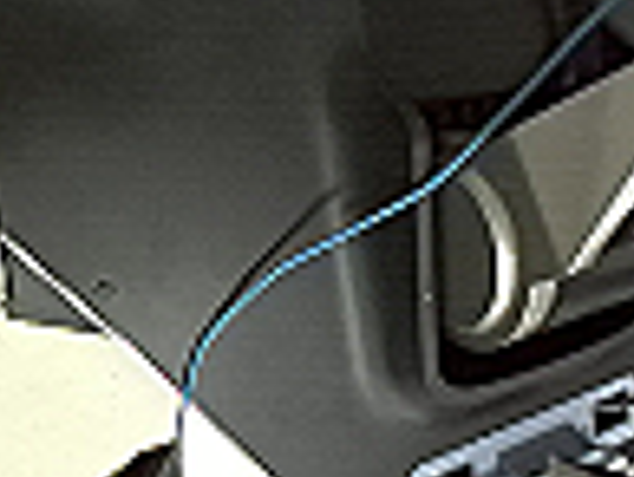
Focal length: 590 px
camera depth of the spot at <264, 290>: 33.8 cm
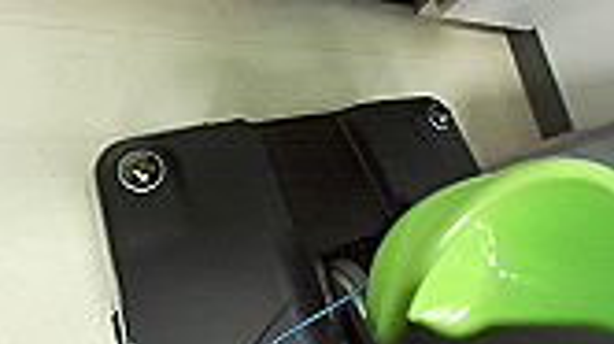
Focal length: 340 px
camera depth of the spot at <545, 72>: 125.3 cm
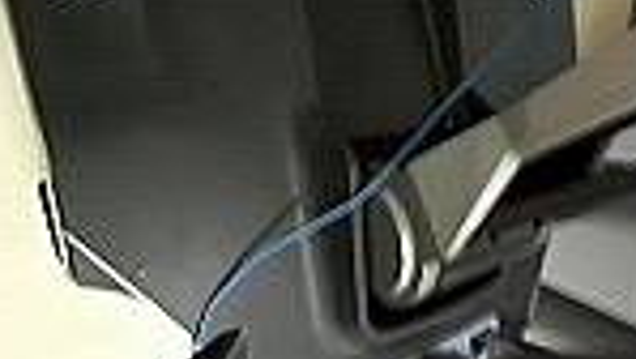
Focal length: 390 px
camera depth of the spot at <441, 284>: 31.6 cm
